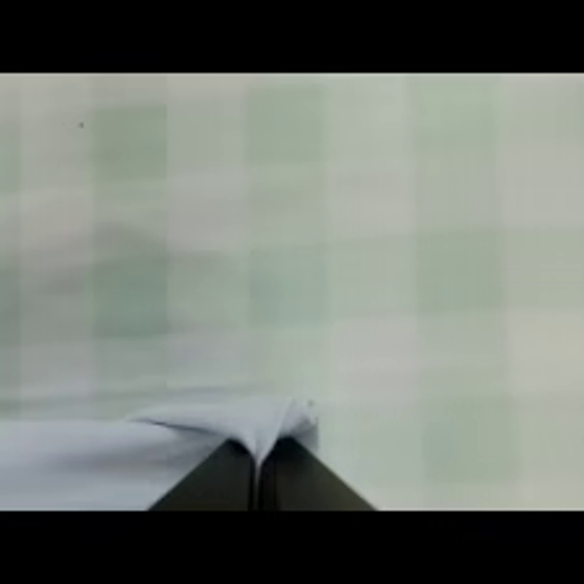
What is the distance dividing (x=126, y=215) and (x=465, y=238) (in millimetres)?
166

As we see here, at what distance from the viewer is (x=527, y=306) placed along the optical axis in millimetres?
274

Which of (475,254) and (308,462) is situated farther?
(475,254)

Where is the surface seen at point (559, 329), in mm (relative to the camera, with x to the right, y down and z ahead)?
(138, 2, 271)

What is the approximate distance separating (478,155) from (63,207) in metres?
0.205

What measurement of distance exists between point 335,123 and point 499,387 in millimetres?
147

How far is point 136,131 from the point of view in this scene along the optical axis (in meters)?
0.304

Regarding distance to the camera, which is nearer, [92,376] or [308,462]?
[308,462]

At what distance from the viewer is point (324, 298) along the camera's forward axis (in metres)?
0.287

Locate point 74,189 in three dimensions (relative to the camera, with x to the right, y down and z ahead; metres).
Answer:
(-0.092, -0.070, 0.307)

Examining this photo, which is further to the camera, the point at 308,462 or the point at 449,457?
the point at 449,457

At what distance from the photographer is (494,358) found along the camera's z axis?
0.274 m

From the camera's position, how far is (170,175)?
0.300 metres

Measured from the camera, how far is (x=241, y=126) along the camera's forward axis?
297mm

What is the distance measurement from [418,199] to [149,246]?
0.435 feet

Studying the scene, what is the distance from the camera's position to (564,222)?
274 millimetres

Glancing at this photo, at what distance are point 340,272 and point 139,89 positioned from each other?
13.9cm

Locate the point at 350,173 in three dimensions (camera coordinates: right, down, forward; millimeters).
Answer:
(47, -73, 288)

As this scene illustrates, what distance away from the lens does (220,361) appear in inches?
11.48

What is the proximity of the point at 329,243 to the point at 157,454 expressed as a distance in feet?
0.431

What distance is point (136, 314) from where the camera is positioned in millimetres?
299
